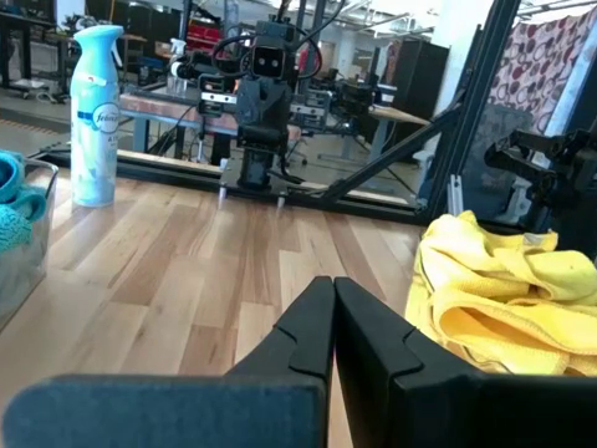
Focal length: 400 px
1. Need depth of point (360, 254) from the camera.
60.6cm
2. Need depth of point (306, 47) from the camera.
62.2cm
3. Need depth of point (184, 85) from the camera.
181.2cm
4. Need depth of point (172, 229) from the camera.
55.7cm
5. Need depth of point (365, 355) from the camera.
7.3cm
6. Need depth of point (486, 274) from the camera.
32.9cm
